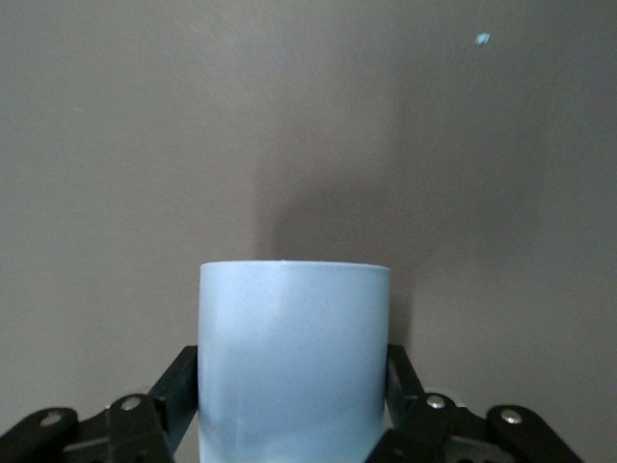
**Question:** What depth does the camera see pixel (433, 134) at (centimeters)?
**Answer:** Somewhere near 20.7 cm.

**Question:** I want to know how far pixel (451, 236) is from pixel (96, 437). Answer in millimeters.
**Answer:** It's about 183 mm.

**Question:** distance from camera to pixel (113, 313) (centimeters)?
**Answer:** It's about 21.9 cm away.

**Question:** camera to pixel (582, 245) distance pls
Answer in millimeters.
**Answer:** It's about 206 mm away.

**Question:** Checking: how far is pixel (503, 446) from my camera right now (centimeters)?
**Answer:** Looks like 9.4 cm.

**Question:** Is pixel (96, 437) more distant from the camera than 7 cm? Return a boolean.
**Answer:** true

